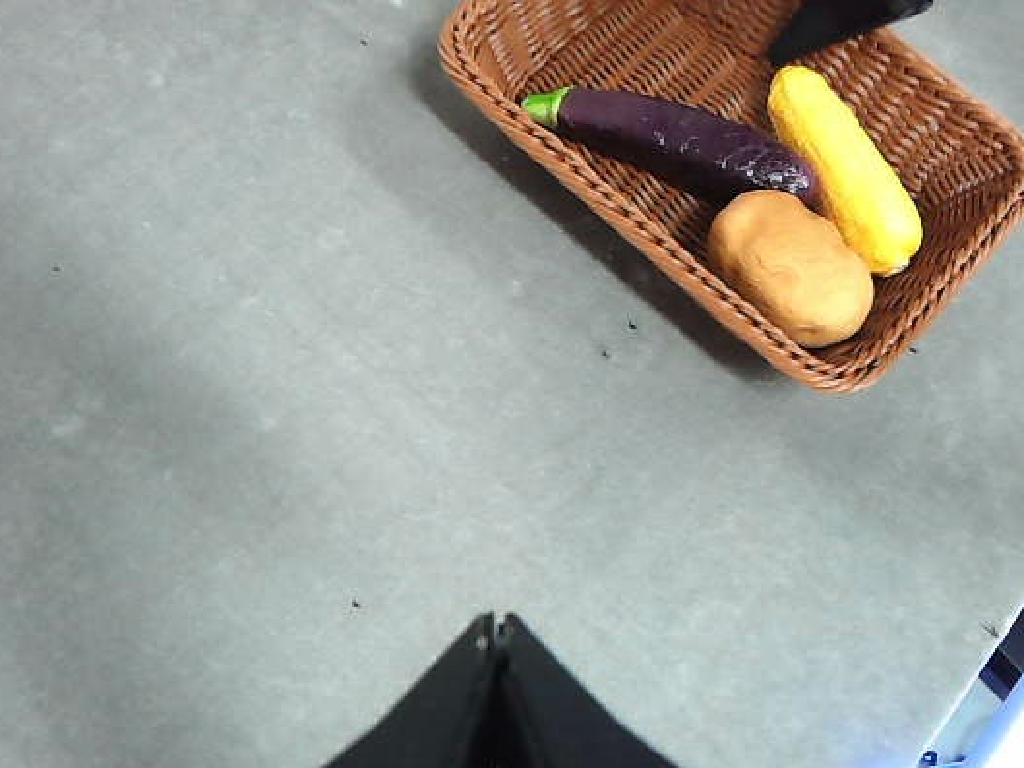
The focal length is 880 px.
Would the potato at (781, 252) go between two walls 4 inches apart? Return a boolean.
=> true
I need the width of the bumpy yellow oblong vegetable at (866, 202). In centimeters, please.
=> 3.7 centimeters
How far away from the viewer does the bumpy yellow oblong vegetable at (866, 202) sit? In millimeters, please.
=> 456 millimeters
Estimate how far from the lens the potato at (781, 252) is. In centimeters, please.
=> 44.1 centimeters
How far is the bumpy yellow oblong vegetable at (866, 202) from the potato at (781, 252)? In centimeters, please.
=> 5.9 centimeters
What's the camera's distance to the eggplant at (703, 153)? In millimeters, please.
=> 477 millimeters
